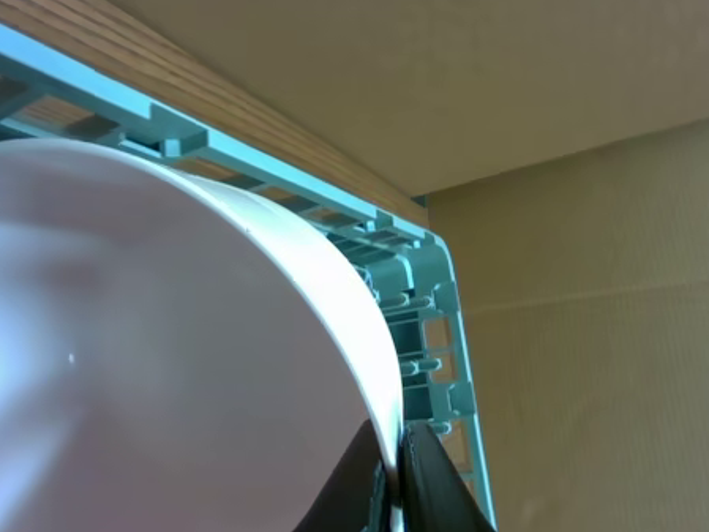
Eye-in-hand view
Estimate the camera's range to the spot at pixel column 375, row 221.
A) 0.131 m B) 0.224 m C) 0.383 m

C

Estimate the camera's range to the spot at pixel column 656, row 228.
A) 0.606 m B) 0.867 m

A

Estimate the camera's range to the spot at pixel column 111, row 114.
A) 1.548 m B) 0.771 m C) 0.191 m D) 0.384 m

C

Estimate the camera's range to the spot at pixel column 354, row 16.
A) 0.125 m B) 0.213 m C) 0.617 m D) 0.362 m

D

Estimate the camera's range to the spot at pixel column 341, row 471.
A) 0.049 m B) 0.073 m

B

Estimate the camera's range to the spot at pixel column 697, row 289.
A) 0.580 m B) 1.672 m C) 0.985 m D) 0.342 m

A

